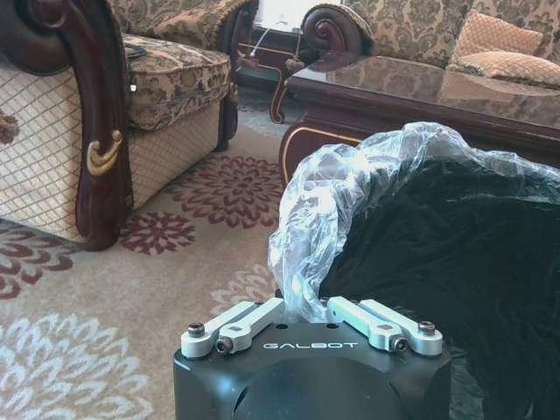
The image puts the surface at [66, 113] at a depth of 74.0 cm.
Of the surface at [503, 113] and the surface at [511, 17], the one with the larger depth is the surface at [511, 17].
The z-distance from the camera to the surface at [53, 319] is 73.5 cm.
